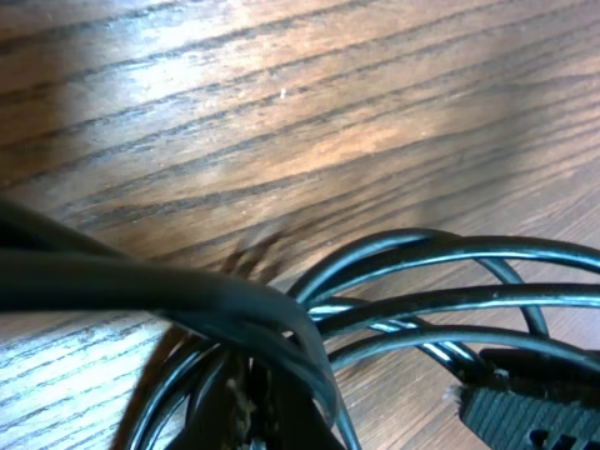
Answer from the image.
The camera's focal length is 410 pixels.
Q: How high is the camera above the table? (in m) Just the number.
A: 0.08
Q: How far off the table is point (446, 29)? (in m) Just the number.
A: 0.00
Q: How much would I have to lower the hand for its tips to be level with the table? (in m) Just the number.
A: 0.02
